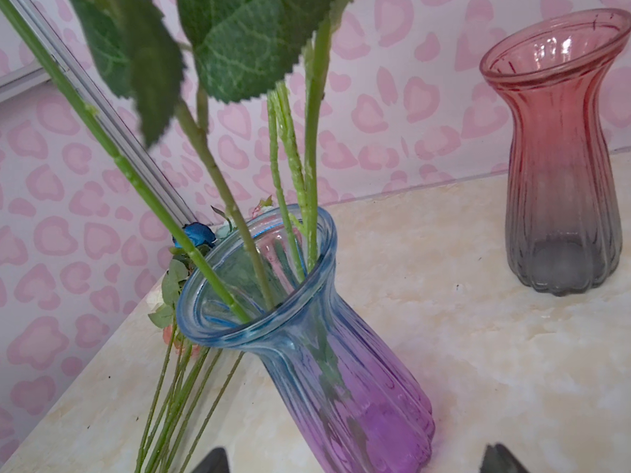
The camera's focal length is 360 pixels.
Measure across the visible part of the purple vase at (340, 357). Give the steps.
Real size ≈ 21.8 cm
Edge pixels: (223, 241), (430, 447)
Size in the image = √((430 - 223)² + (447 - 241)²) = 292 px
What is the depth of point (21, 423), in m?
0.631
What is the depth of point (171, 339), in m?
0.531
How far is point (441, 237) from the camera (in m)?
0.501
